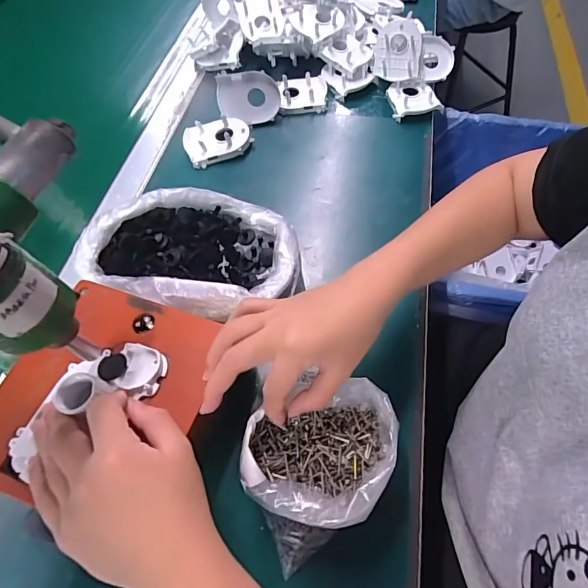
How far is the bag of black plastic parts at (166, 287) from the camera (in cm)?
42.3
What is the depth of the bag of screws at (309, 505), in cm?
32.1
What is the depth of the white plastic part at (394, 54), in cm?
58.9
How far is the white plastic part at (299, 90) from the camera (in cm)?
58.8
